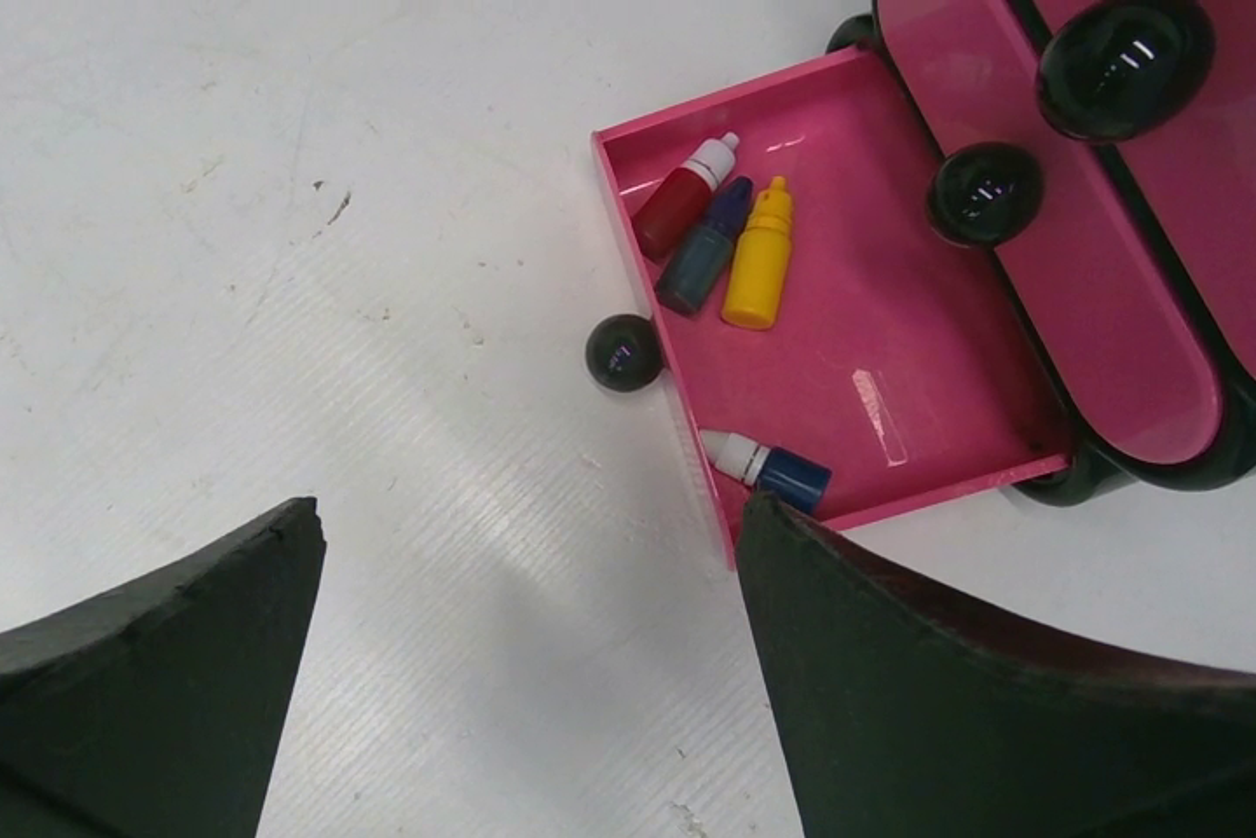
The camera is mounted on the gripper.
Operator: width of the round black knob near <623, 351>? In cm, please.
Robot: roughly 2.9 centimeters
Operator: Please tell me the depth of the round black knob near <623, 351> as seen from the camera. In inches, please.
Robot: roughly 11.1 inches
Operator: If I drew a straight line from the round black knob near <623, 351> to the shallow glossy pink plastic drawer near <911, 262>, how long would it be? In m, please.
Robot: roughly 0.124 meters
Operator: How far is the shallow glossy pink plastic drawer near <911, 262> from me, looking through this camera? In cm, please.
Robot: roughly 29.9 centimeters
